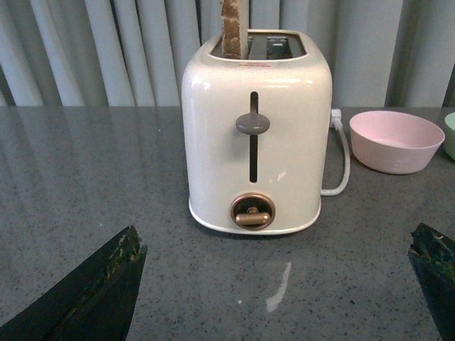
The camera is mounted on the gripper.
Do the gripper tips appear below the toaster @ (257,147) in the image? Yes.
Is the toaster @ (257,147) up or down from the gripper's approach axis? down
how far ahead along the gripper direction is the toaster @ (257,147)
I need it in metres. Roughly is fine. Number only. 0.15
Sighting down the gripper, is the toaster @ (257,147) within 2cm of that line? No.
